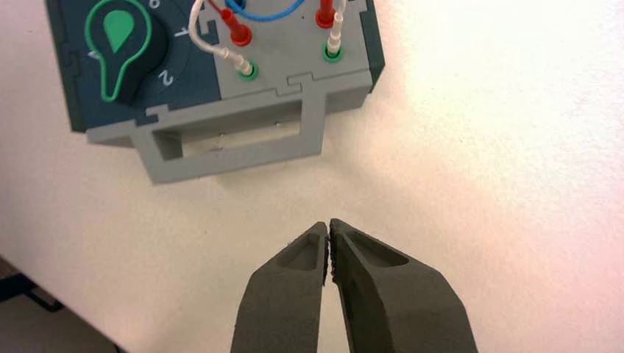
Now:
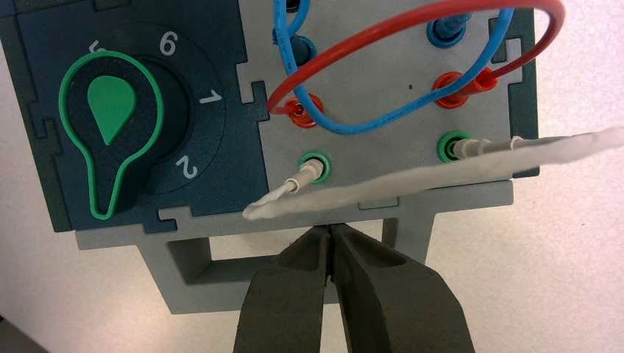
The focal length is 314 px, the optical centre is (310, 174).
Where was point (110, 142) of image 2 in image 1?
[116, 51]
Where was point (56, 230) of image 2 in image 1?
[73, 129]
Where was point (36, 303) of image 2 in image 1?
[38, 245]
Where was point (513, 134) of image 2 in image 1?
[366, 42]
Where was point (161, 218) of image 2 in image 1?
[147, 114]
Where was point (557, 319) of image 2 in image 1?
[455, 218]
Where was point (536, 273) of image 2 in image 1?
[435, 182]
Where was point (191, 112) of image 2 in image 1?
[169, 42]
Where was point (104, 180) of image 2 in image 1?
[112, 75]
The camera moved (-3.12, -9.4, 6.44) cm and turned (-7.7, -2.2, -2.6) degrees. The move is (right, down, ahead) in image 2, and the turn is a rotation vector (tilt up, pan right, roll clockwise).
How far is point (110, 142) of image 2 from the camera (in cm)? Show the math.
Match in image 1: (116, 51)
Lens distortion: small
With the camera's turn undone = (116, 51) rotated by (7.7, 2.2, 2.6) degrees = (127, -6)
Shift in y = -6 - 142 = -148 px
Pixels from centre = -6 - 174 = -180 px
Depth = (focal length * move down - pixels from centre * move ahead) / shift = (314 * (-9.4) - (-180) * 6.44) / (-148) = (-2951.6 - (-1159.2)) / (-148) = -1792.4 / (-148) = 12.1 cm
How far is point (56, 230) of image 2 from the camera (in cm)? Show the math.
Match in image 1: (73, 129)
Lens distortion: small
With the camera's turn undone = (73, 129) rotated by (7.7, 2.2, 2.6) degrees = (88, 76)
Shift in y = 76 - 230 = -154 px
Pixels from centre = 76 - 174 = -98 px
Depth = (focal length * move down - pixels from centre * move ahead) / shift = (314 * (-9.4) - (-98) * 6.44) / (-154) = (-2951.6 - (-631.12)) / (-154) = -2320.48 / (-154) = 15.1 cm
